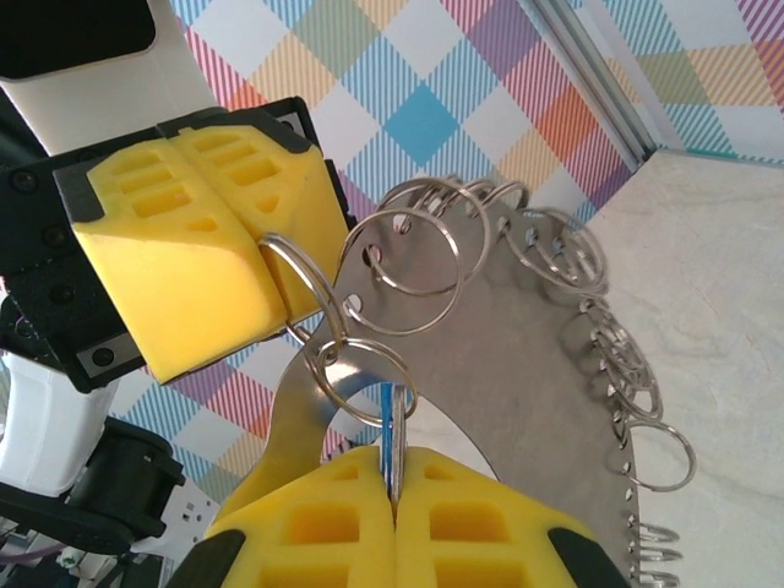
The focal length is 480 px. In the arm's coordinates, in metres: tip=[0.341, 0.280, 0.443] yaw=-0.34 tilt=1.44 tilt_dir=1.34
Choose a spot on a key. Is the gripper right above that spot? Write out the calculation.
Key: pixel (395, 431)
Where the gripper would land: below the image
Error right in the image ≈ 0.010 m
Error up in the image ≈ -0.003 m
Image right, in the arm's axes = (cos(yaw), sin(yaw)) = (cos(-0.34), sin(-0.34)) = (0.943, -0.333)
Image up, in the arm's axes = (-sin(yaw), cos(yaw)) = (0.333, 0.943)
Move = error right × image right + error up × image up = 0.010 × (0.943, -0.333) + (-0.003) × (0.333, 0.943) = (0.008, -0.006) m
Goal = tip + move = (0.341, 0.280) + (0.008, -0.006) = (0.349, 0.274) m
Distance to move = √(0.008² + (-0.006)²) = 0.010 m
Lined up (within 0.02 m)? 0.010 < 0.02, so yes
